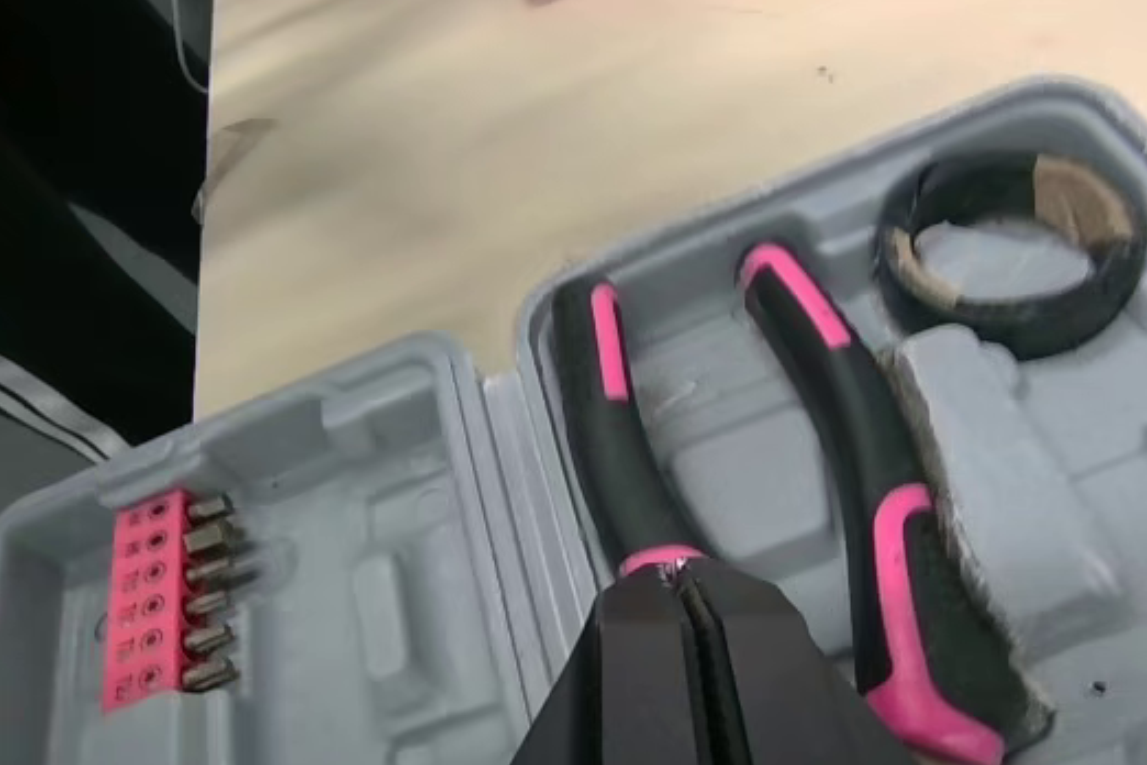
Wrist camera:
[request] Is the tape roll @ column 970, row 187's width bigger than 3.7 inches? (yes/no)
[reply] No.
